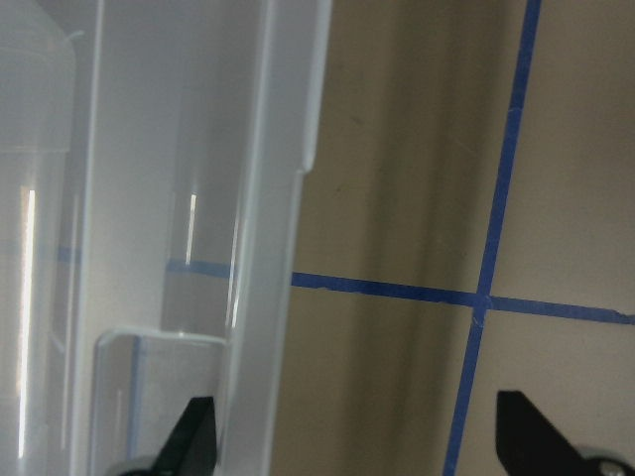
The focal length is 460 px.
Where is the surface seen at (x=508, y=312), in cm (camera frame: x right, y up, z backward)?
(13.7, -5.3, -33.3)

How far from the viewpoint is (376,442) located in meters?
0.34

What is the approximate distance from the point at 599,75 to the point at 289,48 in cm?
21.1

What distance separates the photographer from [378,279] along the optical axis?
0.32m

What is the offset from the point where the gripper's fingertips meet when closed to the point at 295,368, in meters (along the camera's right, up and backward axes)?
(-0.029, -0.035, -0.170)

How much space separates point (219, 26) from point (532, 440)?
285 mm

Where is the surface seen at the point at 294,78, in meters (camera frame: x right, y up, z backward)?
(-0.016, 0.106, -0.302)

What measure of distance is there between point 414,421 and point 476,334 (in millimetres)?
80

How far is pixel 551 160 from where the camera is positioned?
12.54 inches

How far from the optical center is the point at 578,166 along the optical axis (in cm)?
32.0

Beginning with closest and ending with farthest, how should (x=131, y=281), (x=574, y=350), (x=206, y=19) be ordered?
(x=206, y=19) → (x=131, y=281) → (x=574, y=350)

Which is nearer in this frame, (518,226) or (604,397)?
(518,226)

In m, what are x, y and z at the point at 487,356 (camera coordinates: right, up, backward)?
(0.123, -0.086, -0.336)

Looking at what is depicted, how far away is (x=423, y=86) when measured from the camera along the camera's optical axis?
308mm

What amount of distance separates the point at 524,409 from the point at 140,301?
0.855ft

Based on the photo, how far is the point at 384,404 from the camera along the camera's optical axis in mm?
338

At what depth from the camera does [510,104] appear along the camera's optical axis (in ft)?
1.02

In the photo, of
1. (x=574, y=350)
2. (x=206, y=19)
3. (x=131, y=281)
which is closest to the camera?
(x=206, y=19)

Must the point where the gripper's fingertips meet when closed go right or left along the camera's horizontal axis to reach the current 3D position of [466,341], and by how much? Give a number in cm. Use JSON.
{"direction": "right", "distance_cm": 9.5}

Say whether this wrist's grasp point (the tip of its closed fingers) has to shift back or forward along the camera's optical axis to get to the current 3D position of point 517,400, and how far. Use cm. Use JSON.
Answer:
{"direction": "back", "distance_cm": 2.5}

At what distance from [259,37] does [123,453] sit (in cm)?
30.6

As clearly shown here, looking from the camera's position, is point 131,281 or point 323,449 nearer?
point 131,281

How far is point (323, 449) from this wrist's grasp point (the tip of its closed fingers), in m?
0.20

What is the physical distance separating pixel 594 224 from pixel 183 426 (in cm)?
31.4

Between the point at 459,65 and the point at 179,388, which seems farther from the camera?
the point at 179,388

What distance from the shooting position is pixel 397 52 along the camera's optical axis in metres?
0.30

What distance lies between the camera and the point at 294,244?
1.042ft
